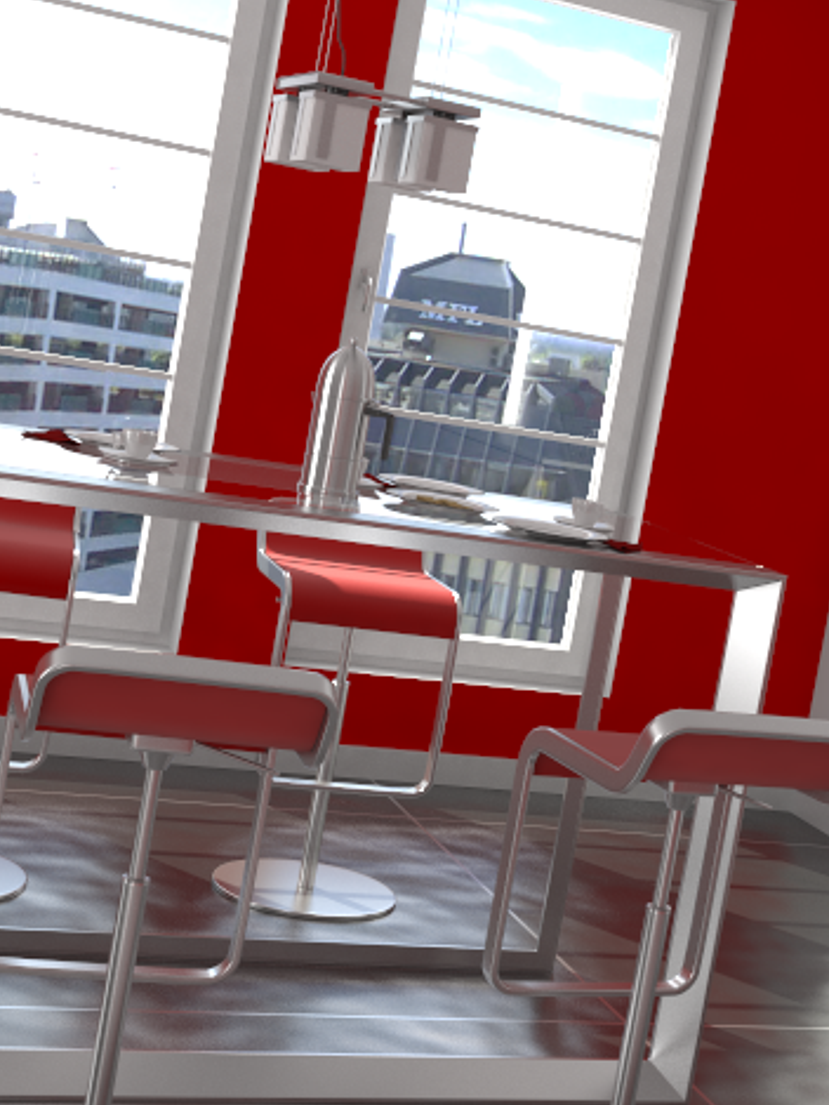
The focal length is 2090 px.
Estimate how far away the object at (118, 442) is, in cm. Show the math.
Edges: (68, 436), (164, 444)
True span ≈ 18.0 cm
Span in the image = sqrt((164 - 68)^2 + (444 - 436)^2) = 96 px
Depth = focal length * true span / span in the image = 2090 * 18.0 / 96 = 391.9 cm
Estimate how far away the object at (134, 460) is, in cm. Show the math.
Edges: (98, 457), (177, 462)
True span ≈ 14.1 cm
Span in the image = sqrt((177 - 98)^2 + (462 - 457)^2) = 79 px
Depth = focal length * true span / span in the image = 2090 * 14.1 / 79 = 373.0 cm
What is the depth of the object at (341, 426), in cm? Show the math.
Edges: (355, 340), (325, 509)
True span ≈ 31.4 cm
Span in the image = sqrt((355 - 325)^2 + (509 - 340)^2) = 172 px
Depth = focal length * true span / span in the image = 2090 * 31.4 / 172 = 381.5 cm
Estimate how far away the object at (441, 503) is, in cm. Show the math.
Edges: (398, 501), (491, 510)
True span ≈ 17.6 cm
Span in the image = sqrt((491 - 398)^2 + (510 - 501)^2) = 93 px
Depth = focal length * true span / span in the image = 2090 * 17.6 / 93 = 395.5 cm
